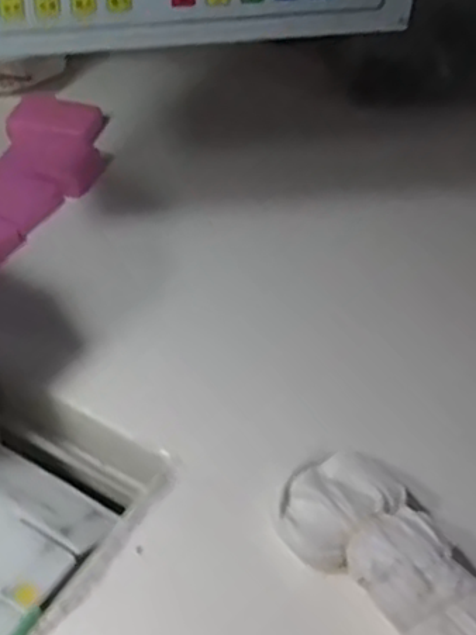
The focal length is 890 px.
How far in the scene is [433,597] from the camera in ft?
1.291

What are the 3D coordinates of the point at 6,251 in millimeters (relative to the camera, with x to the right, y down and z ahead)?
(-155, -44, 584)

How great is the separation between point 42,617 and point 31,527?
1.82 inches

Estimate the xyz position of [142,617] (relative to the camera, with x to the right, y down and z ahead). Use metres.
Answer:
(-0.045, 0.140, 0.429)

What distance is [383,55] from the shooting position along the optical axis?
743 mm

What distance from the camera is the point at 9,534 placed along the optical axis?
0.445 metres

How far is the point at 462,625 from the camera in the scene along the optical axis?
385 mm

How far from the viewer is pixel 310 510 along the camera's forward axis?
1.461 feet

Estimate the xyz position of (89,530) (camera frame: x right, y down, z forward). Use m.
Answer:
(-0.076, 0.108, 0.460)

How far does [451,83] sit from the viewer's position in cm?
72.8

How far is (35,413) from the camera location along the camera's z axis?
1.768ft

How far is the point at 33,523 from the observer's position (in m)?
0.452

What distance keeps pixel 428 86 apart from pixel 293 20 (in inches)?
13.14

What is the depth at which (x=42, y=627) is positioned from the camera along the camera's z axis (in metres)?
0.418
